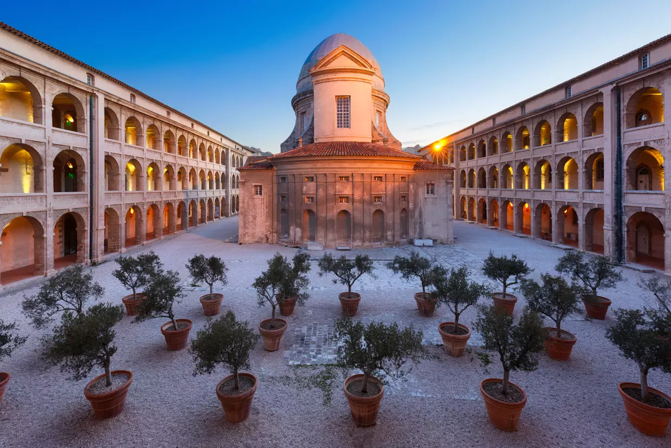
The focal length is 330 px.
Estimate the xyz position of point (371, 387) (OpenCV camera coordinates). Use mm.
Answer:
(852, 3871, 7789)

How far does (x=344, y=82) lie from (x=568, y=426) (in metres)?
30.6

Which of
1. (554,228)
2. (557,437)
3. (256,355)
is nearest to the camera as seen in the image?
(557,437)

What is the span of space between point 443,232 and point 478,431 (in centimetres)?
2491

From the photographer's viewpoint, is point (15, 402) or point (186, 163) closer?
point (15, 402)

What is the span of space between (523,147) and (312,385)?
127 feet

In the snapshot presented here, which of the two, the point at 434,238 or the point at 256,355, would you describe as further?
the point at 434,238

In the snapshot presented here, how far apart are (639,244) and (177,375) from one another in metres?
32.2

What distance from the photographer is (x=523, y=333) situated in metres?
7.25

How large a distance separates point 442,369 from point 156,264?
41.7 feet

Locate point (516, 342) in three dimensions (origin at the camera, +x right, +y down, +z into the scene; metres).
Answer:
(4.02, 2.63, 7.31)

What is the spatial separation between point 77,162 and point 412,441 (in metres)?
26.9

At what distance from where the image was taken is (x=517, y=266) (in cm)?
1356

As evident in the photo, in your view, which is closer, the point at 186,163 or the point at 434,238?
the point at 434,238

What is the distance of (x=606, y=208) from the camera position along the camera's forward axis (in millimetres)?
23078

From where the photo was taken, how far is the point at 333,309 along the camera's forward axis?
14594 mm

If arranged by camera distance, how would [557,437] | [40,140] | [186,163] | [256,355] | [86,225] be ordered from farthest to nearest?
[186,163]
[86,225]
[40,140]
[256,355]
[557,437]

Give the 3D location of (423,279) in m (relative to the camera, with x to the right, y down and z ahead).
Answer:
(3.78, 2.39, 14.12)

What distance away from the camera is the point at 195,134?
41312mm

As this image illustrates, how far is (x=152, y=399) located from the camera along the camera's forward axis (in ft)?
27.1

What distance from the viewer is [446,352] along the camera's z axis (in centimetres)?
1061

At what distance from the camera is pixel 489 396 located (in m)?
7.29

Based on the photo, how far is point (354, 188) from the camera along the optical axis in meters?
28.0
